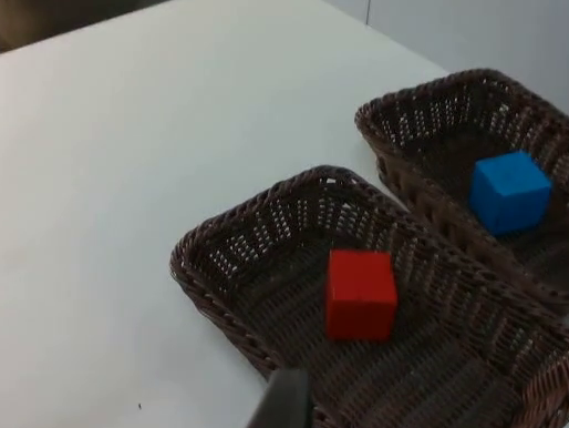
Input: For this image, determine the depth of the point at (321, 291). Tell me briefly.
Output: The camera is separated from the point at (321, 291) by 56.8 cm.
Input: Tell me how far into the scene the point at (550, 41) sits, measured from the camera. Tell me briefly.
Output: The estimated depth of the point at (550, 41) from the camera is 72.6 cm.
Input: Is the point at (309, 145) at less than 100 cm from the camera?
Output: yes
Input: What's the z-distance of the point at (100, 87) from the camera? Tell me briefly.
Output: The range from the camera to the point at (100, 87) is 80.7 cm.
